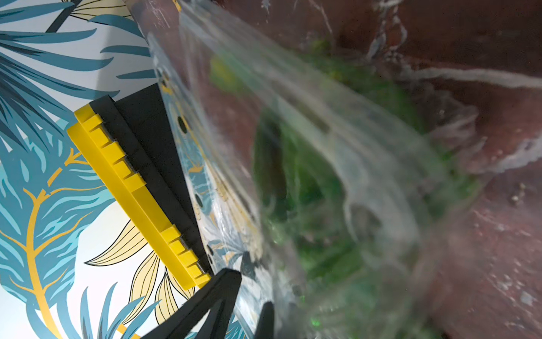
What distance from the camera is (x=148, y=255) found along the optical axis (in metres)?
0.625

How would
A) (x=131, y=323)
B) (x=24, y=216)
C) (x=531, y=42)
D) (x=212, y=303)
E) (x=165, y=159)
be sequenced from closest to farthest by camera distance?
(x=531, y=42), (x=212, y=303), (x=165, y=159), (x=24, y=216), (x=131, y=323)

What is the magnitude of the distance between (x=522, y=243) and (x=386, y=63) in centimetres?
8.0

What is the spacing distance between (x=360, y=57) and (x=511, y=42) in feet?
0.167

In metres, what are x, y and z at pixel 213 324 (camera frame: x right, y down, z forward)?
(-0.031, 0.079, 0.143)

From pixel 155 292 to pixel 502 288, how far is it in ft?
2.315

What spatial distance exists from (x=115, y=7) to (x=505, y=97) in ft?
2.140

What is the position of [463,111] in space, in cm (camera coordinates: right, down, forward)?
(6.5, -1.8, 8.5)

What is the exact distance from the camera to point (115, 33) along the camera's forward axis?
1.732ft

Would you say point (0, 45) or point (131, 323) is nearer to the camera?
point (0, 45)

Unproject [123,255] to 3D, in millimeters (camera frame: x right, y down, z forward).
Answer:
(-338, 184, 601)

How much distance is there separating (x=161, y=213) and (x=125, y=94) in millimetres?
273

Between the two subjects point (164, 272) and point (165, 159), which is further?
point (164, 272)

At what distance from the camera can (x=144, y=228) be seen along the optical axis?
44.3cm

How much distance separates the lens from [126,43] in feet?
1.767

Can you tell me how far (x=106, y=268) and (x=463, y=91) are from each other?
70.8 cm

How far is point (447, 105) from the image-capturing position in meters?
0.088

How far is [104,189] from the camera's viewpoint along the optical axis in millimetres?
564

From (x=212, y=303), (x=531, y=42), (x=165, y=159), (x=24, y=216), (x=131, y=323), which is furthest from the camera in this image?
(x=131, y=323)

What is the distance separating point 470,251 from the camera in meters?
0.113

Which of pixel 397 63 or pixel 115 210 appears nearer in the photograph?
pixel 397 63

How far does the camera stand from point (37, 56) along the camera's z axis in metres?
0.484

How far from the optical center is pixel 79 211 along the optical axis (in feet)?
1.808
